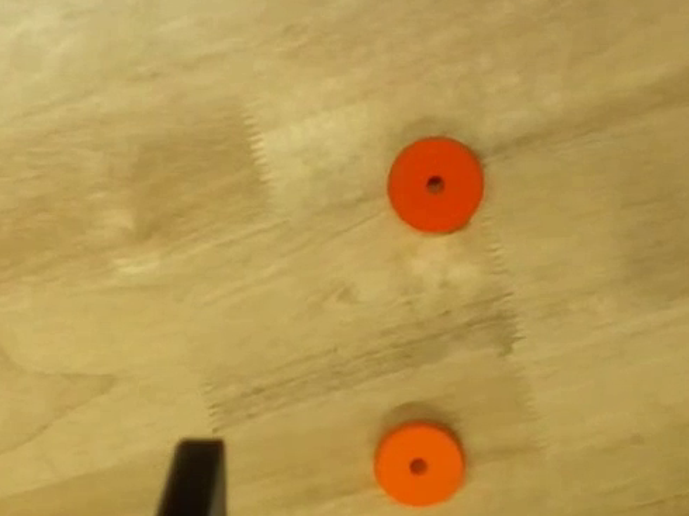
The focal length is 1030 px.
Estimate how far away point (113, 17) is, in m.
0.40
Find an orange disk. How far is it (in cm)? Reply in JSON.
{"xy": [418, 452], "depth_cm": 41.8}
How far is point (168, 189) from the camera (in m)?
0.41
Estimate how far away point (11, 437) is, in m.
0.44
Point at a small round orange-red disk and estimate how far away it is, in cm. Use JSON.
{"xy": [436, 175], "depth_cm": 39.9}
